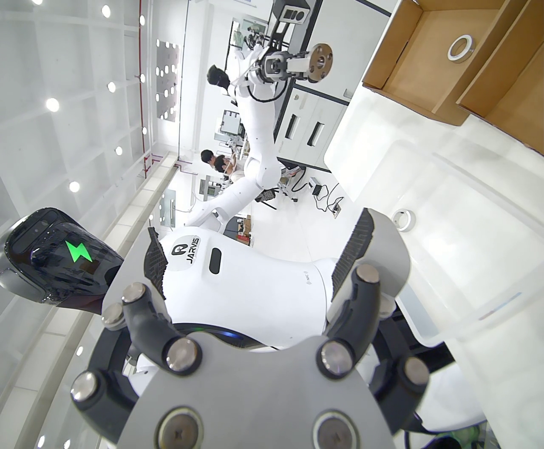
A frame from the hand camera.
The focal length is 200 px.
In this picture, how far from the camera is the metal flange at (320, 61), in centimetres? I'd say 33.9 centimetres.
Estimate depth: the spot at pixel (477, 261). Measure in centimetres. Roughly 28.4 centimetres from the viewpoint.
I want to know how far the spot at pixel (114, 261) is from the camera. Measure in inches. Roughly 18.7 inches.
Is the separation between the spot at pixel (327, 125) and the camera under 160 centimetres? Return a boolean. True
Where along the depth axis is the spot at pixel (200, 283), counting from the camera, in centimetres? The depth is 38.2 centimetres.
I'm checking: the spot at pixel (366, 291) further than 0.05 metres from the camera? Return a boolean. True
